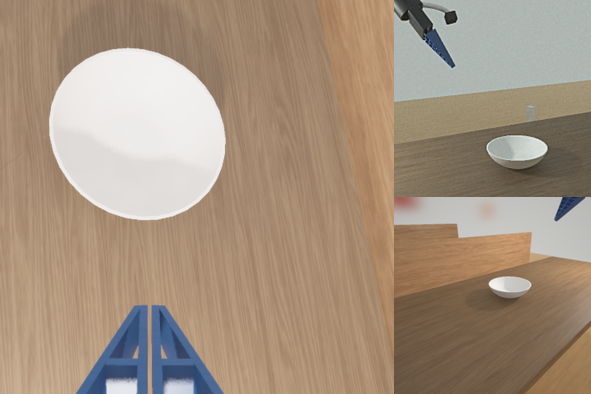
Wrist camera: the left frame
| distance from camera to point x=236, y=4 | 50 centimetres |
| nearest pick (the bowl at x=137, y=134, point x=317, y=33) | the bowl at x=137, y=134 |
| proximity winner point x=44, y=330 vs point x=277, y=388 | point x=44, y=330 |
| depth to point x=393, y=334 | 77 centimetres |
| point x=93, y=139 camera depth | 39 centimetres |
| est. distance point x=277, y=388 to the bowl at x=137, y=134 | 29 centimetres |
